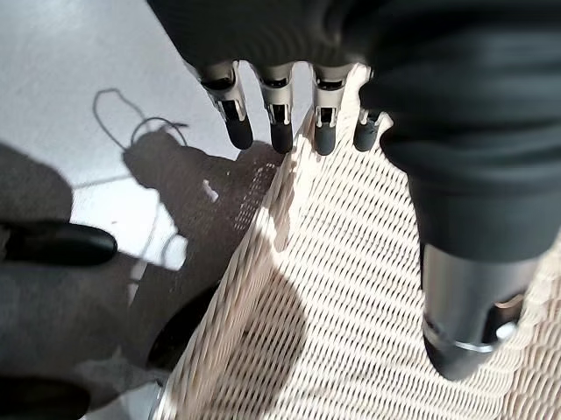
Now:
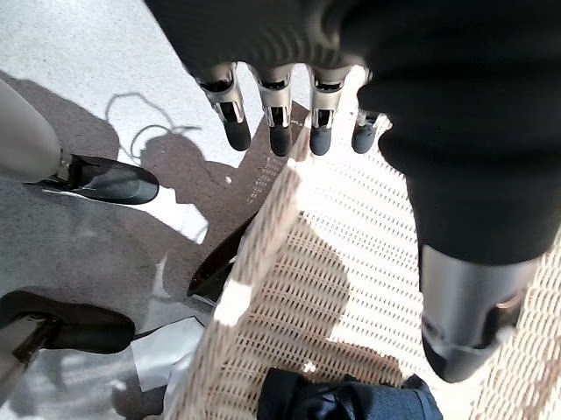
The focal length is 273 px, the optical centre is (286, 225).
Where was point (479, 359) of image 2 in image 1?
on the gripper
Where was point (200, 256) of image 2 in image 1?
[163, 316]
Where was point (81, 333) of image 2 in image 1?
[29, 412]
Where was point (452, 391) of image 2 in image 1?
out of view
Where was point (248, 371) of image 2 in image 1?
out of view
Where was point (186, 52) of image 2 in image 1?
on the gripper
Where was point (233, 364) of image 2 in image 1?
out of view
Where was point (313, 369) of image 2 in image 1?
out of view
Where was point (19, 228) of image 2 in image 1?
out of view
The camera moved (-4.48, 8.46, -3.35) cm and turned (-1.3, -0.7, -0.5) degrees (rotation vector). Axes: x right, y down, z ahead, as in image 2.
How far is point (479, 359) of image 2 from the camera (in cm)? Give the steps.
In image 1: it moves with the camera, so can't triangulate
Depth ≈ 7.7 cm
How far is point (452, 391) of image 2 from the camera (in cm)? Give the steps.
In image 1: out of view, so can't triangulate
Depth ≈ 28.8 cm
